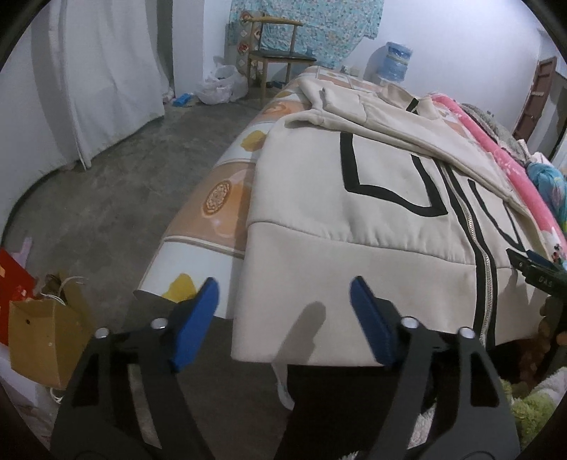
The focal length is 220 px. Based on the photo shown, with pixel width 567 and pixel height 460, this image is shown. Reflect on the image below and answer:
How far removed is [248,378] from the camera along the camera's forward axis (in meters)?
0.48

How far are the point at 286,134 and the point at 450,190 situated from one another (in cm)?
22.2

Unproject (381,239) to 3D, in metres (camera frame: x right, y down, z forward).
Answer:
(0.076, 0.010, 0.159)

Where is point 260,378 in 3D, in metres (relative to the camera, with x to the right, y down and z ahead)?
(-0.063, 0.410, 0.483)

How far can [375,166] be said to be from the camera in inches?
8.54

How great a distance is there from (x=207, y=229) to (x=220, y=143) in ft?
3.41

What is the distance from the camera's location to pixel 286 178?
0.585ft

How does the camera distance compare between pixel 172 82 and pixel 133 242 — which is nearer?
pixel 133 242

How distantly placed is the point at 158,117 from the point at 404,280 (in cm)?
155.8

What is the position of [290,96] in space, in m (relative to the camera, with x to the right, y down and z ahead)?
(0.010, -0.227, 0.332)

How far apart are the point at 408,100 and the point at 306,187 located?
41.0 cm

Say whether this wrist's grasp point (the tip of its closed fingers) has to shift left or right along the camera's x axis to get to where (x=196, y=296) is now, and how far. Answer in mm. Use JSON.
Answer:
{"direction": "left", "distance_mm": 40}

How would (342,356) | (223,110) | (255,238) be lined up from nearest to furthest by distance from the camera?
1. (342,356)
2. (255,238)
3. (223,110)

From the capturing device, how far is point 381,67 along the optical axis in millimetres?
1464

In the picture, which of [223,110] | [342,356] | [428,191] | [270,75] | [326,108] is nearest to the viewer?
[342,356]

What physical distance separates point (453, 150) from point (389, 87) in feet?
0.73

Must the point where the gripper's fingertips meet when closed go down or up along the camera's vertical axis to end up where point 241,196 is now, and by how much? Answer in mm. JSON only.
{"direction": "up", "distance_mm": 59}

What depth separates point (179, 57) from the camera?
3.813 ft

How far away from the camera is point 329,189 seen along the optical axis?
0.592ft

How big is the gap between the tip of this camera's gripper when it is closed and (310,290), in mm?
17

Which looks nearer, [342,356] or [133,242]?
[342,356]

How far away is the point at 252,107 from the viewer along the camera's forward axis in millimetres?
1390

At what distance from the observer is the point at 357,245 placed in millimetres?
154

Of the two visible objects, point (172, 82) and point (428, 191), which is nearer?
point (428, 191)

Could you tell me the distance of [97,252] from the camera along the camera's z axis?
0.59 meters

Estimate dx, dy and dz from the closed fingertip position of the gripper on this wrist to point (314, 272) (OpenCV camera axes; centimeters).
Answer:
(1.9, -0.5, 0.7)

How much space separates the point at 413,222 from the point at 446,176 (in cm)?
16.0
